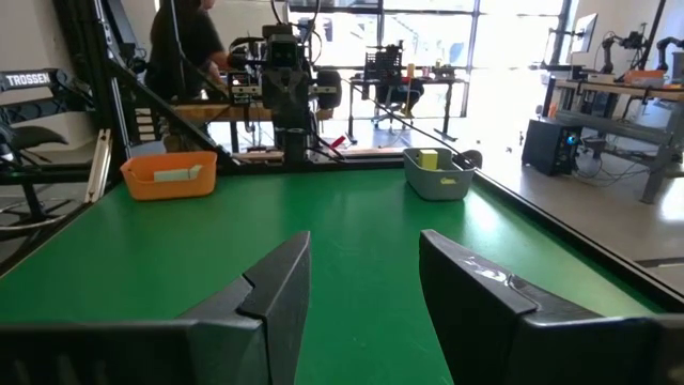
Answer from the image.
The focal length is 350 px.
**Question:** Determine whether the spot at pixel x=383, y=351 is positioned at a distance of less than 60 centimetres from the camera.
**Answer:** yes

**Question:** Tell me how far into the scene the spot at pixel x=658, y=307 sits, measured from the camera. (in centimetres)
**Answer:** About 34.8 centimetres.

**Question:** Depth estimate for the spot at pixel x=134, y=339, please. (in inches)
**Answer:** Looks like 1.3 inches.

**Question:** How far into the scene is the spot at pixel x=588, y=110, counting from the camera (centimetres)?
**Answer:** Approximately 288.7 centimetres.

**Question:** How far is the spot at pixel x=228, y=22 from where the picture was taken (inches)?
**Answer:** 93.3 inches, roughly.

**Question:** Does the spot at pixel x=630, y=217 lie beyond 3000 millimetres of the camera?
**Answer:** no

